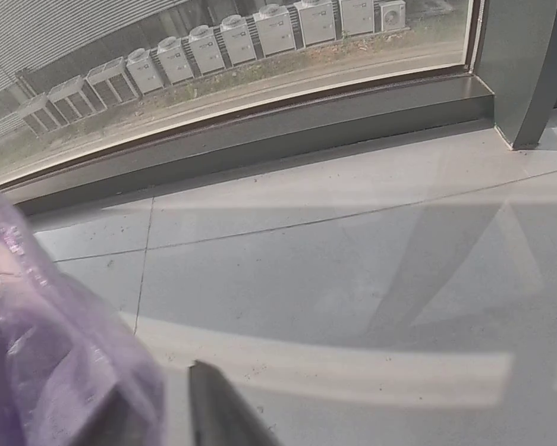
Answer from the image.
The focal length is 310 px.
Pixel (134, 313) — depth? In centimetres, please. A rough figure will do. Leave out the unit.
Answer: 42
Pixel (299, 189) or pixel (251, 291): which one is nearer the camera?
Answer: pixel (251, 291)
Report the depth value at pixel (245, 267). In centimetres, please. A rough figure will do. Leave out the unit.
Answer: 44
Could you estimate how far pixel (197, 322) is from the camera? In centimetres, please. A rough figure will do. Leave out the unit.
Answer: 41
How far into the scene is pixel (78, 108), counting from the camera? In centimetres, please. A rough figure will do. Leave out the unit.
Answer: 46
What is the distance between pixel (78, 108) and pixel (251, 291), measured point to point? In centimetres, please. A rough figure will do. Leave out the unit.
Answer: 45
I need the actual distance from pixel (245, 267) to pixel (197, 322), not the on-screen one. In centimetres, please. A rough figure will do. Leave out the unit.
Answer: 10
